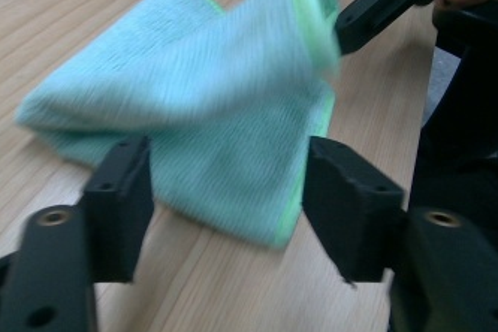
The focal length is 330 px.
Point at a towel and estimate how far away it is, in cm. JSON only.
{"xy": [198, 77], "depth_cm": 14.8}
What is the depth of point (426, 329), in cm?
5.9
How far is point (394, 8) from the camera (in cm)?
16.0
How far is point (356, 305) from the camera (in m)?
0.14
